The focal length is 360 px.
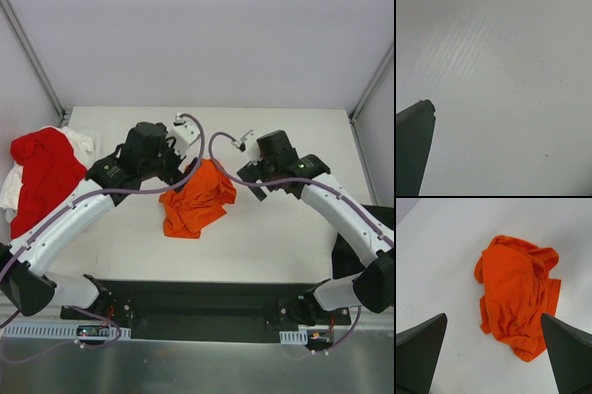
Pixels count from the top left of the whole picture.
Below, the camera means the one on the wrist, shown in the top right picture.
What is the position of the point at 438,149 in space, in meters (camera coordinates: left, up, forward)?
(0.050, -0.047, 0.350)

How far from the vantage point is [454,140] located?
1.152ft

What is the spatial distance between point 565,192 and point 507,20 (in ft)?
0.68

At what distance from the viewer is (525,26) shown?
33.4 cm

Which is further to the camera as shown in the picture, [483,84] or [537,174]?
[537,174]

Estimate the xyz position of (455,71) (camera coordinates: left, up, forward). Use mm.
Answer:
(34, 25, 330)

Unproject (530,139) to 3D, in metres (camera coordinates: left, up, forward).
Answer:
(-0.039, -0.042, 0.375)

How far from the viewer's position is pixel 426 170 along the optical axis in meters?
0.35

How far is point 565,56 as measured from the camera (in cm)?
35.6

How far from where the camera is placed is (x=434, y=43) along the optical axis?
1.039 feet

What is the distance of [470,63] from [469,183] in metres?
0.12

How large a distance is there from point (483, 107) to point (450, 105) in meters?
0.03

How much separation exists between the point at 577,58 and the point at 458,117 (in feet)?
0.44

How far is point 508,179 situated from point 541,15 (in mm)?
172

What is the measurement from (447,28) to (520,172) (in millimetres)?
169

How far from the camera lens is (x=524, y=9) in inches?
12.93

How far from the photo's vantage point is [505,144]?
0.37 metres

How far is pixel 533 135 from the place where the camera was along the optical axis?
0.37 m

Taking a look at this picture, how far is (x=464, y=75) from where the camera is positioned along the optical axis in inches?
13.11
